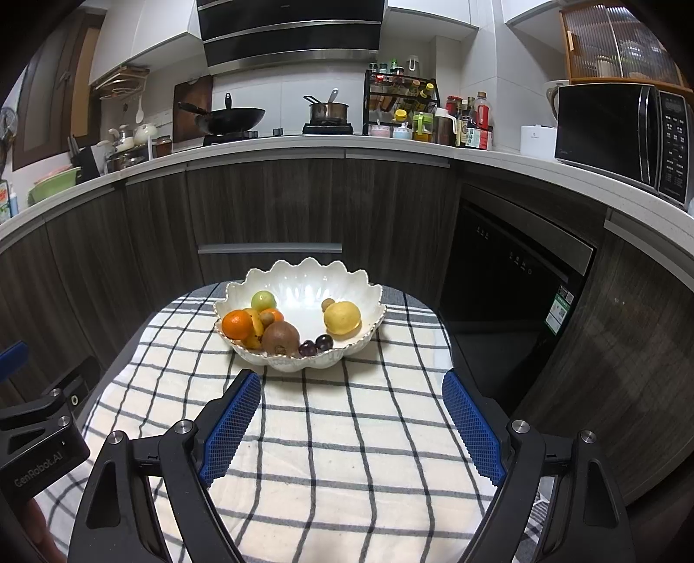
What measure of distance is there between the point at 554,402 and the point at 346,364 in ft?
1.319

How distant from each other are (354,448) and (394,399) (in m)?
0.093

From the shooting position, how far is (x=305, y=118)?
1.161 metres

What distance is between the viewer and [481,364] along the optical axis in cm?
70.1

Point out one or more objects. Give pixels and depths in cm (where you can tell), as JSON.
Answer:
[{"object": "dishwasher", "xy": [512, 277], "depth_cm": 54.3}, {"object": "small brown nut-like fruit", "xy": [328, 303]}, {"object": "checked cloth", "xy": [347, 433], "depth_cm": 29.9}, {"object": "white scalloped bowl", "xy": [304, 277], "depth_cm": 54.3}, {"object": "kiwi", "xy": [281, 338], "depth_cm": 37.2}, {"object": "green fruit", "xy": [263, 300], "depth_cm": 45.9}]

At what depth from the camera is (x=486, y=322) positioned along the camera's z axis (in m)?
0.679

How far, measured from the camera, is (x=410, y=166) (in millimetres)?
805

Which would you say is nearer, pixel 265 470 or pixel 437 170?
pixel 265 470

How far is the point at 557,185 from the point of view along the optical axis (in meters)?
0.351

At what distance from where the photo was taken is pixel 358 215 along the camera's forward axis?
0.901 metres

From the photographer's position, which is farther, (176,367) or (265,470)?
(176,367)

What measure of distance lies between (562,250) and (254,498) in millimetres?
588

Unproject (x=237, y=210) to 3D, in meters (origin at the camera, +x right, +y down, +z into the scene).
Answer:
(-0.414, -0.320, 0.875)

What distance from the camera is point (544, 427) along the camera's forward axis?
0.378m

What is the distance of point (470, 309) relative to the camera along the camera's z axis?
30.69 inches

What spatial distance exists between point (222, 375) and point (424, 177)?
2.730 ft

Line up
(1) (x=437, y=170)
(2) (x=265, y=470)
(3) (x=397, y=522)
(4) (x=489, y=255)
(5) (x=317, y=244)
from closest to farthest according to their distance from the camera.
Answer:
(3) (x=397, y=522) → (2) (x=265, y=470) → (4) (x=489, y=255) → (1) (x=437, y=170) → (5) (x=317, y=244)

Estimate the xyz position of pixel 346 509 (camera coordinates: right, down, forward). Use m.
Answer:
(-0.004, 0.218, 0.212)
